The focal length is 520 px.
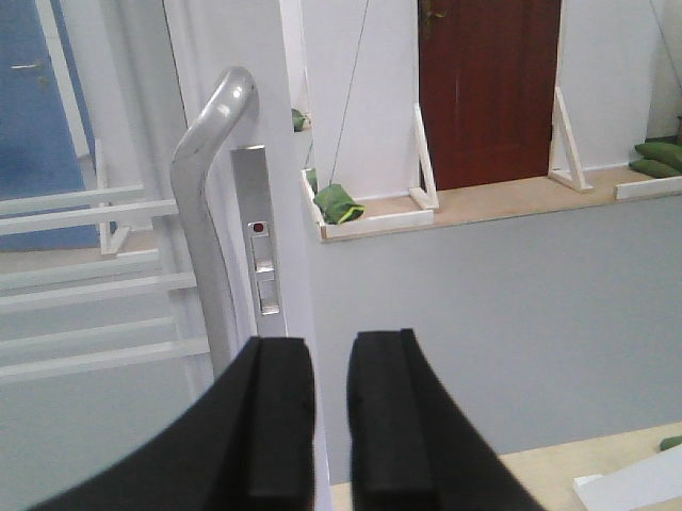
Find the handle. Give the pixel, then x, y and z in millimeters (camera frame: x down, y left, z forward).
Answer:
(208, 213), at (-15, 90, 388)

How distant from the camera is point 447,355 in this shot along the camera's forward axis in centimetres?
175.5

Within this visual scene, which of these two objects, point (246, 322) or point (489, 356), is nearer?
point (246, 322)

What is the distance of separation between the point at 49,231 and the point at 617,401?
153.8 centimetres

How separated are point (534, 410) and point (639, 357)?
1.455 feet

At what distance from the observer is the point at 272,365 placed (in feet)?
0.337

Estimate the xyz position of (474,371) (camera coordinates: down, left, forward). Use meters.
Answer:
(0.431, -0.453, 1.671)

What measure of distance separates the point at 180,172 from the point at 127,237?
4.71 inches

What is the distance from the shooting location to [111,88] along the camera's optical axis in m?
0.467

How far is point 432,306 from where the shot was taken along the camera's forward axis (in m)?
2.048

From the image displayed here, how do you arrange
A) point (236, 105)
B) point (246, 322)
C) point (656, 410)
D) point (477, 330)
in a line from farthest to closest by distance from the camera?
point (477, 330)
point (656, 410)
point (246, 322)
point (236, 105)

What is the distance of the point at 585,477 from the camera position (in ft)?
3.958

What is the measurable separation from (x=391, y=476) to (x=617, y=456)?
4.913 ft

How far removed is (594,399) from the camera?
1.512 m

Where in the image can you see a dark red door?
(488, 91)

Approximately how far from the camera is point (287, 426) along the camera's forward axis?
8.8cm

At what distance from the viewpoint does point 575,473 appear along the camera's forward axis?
1.264 m

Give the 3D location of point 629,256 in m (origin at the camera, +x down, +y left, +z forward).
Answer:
(0.092, -1.268, 2.267)

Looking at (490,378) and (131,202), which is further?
(490,378)
